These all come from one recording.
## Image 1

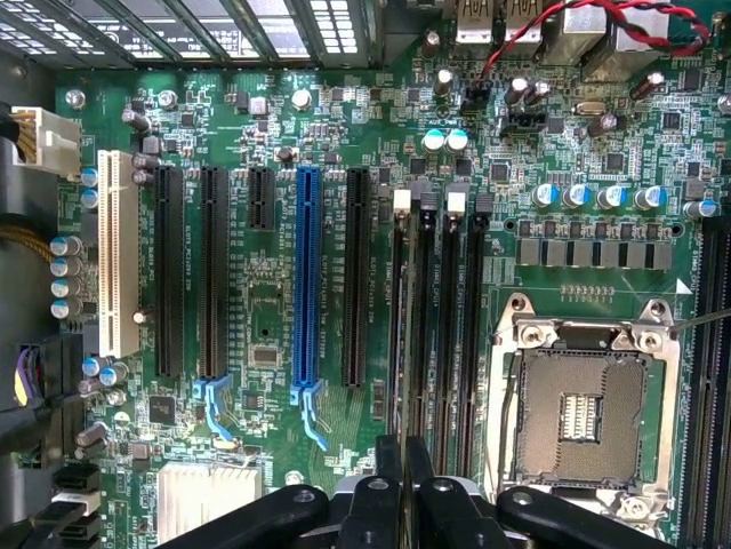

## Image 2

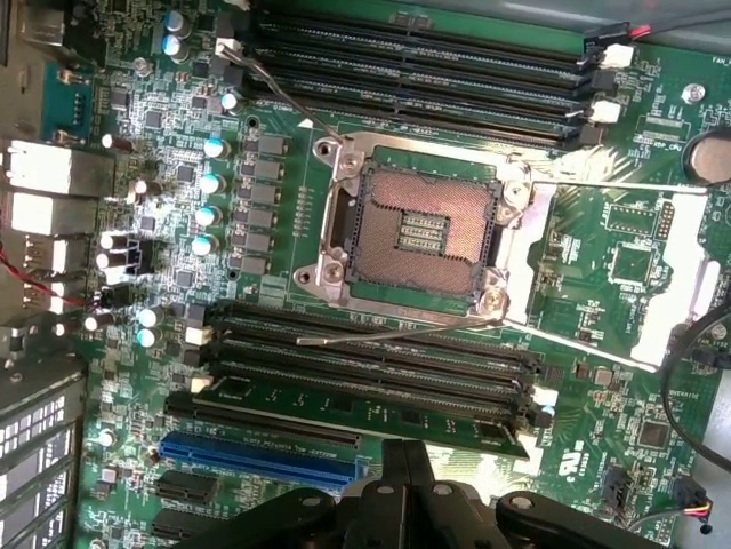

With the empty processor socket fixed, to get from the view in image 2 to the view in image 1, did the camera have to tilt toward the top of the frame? yes
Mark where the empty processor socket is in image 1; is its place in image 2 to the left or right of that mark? left
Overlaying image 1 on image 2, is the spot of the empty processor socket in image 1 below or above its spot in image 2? below
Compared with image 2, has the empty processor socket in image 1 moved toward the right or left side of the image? right
